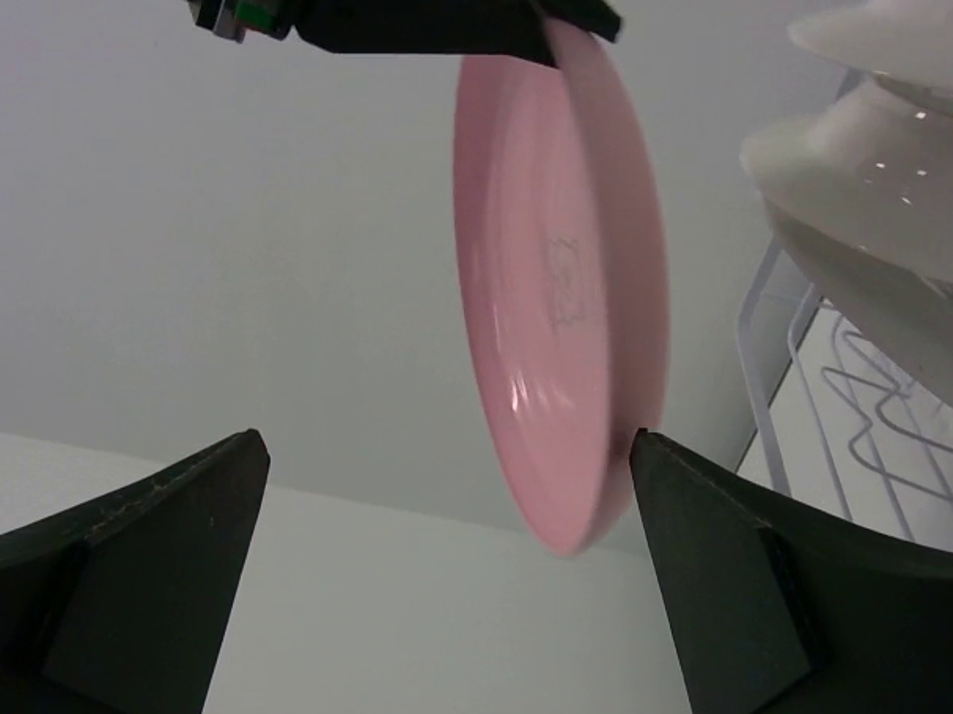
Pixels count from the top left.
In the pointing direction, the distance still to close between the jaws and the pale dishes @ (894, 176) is 11.4 cm.
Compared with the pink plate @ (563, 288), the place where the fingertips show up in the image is lower.
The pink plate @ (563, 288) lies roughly 10.9 cm from the fingertips.
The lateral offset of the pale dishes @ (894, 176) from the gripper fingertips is 16.2 cm right.
